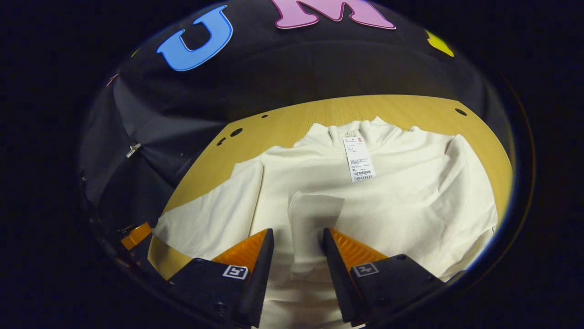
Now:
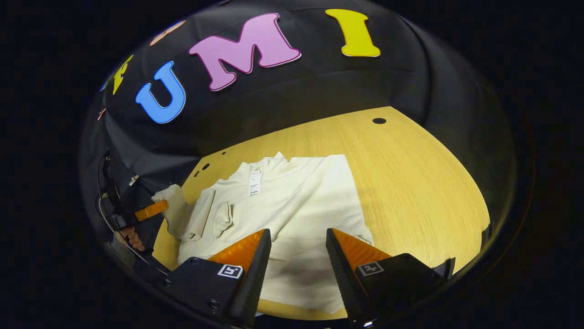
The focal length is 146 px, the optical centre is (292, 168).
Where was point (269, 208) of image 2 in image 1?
[413, 201]
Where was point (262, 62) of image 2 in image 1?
[354, 17]
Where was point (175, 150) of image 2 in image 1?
[195, 109]
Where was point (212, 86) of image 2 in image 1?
[281, 23]
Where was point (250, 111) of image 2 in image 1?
[324, 63]
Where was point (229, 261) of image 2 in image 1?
on the gripper
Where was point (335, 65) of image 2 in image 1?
[423, 48]
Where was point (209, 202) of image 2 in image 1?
[255, 187]
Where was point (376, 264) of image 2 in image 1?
on the gripper
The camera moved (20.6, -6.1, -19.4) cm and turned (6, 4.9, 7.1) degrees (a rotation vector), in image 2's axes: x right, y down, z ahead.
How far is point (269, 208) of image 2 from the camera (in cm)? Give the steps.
In image 1: (413, 201)
Lens distortion: too large to triangulate
Depth by eye ≈ 33.6 cm
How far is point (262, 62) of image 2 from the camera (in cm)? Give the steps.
In image 1: (354, 17)
Lens distortion: too large to triangulate
Depth by eye ≈ 37.9 cm
